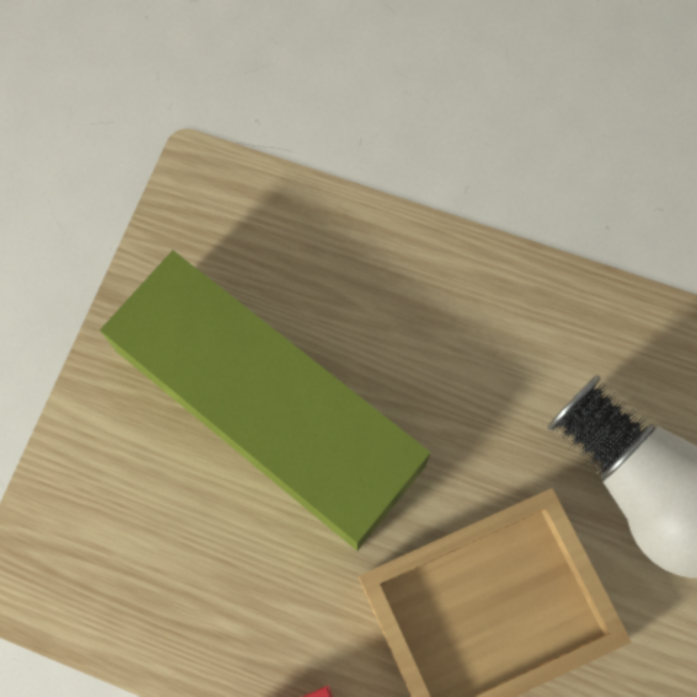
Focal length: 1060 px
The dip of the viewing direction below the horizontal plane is 73 deg.
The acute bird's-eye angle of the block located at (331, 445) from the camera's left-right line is 39 deg.
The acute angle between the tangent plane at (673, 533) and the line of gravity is 45 deg.
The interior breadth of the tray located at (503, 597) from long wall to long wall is 45 mm.
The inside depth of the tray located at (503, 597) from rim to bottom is 9 mm.
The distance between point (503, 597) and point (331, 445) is 78 mm.
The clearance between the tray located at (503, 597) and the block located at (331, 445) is 9 mm.
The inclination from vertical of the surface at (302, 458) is 90 deg.
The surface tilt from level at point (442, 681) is 0 deg.
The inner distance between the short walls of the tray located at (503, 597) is 62 mm.
